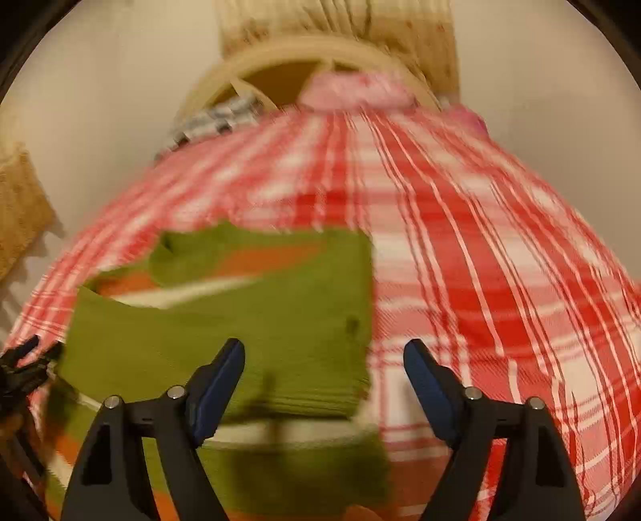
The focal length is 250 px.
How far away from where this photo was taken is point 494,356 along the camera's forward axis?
0.490 ft

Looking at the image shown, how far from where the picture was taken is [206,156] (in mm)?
725

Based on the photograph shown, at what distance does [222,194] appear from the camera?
42.3 centimetres

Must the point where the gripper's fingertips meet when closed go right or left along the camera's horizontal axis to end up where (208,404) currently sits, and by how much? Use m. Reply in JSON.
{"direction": "left", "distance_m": 0.040}

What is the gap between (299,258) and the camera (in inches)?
9.67

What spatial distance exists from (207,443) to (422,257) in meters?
0.248

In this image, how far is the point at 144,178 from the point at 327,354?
106.8cm

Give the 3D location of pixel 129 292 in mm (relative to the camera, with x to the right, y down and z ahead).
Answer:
(-260, 22, 256)

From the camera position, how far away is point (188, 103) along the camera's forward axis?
1.212 m

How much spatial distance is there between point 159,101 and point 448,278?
2118mm

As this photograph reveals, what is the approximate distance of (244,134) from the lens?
88.2cm

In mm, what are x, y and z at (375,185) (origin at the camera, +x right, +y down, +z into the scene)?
(81, -138, 352)

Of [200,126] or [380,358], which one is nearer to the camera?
[380,358]

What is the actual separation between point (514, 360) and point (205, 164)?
2.703 ft

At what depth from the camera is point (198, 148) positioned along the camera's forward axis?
35.15 inches

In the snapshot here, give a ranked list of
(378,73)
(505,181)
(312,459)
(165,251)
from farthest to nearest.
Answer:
1. (378,73)
2. (505,181)
3. (165,251)
4. (312,459)

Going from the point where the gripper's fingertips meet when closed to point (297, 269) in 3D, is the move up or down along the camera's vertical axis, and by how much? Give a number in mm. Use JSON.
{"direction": "up", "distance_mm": 43}

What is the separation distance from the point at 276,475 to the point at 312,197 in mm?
328

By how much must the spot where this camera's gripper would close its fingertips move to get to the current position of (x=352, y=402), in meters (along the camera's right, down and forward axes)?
(0.016, 0.037, 0.000)

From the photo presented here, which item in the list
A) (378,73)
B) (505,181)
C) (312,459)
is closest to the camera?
(312,459)

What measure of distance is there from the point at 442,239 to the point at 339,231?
11.6 centimetres

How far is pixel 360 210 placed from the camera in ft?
1.008

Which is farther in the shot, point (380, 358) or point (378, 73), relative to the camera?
point (378, 73)

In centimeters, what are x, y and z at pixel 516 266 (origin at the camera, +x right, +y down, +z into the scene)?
(21.2, -1.1, 20.8)

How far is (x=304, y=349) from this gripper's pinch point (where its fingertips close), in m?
0.038

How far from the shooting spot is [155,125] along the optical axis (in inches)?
51.63

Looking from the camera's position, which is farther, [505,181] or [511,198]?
[505,181]
